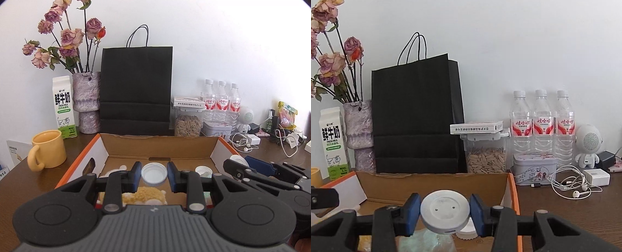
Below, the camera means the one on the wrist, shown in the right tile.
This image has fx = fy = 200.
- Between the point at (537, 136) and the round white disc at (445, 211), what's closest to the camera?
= round white disc at (445, 211)
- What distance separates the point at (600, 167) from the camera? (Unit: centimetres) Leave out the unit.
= 47.8
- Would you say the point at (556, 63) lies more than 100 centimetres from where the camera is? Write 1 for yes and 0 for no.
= 0
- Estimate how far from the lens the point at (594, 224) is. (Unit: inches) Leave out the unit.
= 10.0
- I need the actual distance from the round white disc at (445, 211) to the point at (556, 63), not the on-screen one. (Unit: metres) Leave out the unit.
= 0.560
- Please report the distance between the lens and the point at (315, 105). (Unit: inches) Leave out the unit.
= 28.9
